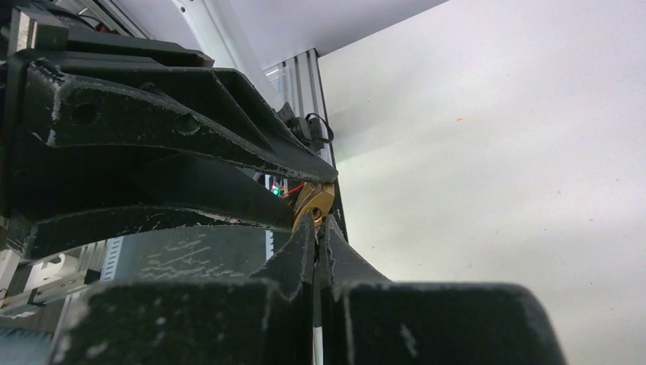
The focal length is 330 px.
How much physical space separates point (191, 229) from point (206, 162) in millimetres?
468

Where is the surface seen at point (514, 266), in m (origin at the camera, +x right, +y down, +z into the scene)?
(0.220, 0.095, 0.372)

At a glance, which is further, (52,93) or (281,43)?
(281,43)

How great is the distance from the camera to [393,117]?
547mm

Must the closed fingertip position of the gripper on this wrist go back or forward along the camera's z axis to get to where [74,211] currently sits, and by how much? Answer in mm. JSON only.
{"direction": "back", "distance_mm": 33}

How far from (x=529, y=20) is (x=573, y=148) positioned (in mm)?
252

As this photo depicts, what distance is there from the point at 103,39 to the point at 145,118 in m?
0.040

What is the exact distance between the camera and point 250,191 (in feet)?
0.587

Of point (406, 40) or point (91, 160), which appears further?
point (406, 40)

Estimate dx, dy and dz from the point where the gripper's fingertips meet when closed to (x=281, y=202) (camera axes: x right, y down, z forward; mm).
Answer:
(-21, -6, 35)

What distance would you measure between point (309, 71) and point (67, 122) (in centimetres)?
64.0

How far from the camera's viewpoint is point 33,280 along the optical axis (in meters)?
0.699

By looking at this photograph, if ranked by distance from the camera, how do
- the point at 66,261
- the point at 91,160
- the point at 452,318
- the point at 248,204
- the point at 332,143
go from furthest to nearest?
the point at 66,261 → the point at 332,143 → the point at 248,204 → the point at 91,160 → the point at 452,318

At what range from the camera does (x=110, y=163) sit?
0.134 metres

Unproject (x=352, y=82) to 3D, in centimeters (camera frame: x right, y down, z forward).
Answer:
(5.9, -19.3, 62.6)

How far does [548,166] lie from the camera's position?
16.11 inches

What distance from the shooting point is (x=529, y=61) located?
0.492 metres

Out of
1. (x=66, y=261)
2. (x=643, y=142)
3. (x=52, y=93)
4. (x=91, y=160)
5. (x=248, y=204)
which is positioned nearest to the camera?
(x=52, y=93)

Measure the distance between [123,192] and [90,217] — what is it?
16mm

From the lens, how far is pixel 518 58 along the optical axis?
1.648 ft

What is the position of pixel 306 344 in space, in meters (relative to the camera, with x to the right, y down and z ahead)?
(-0.003, 0.030, 0.061)

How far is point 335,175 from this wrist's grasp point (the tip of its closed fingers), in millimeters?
31

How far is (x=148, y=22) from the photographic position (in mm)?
637

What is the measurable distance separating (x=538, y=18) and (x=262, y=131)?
570 millimetres

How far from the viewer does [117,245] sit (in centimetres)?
66.1

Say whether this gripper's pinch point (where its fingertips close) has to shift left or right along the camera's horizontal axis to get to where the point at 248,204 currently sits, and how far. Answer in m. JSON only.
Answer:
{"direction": "left", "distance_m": 0.036}
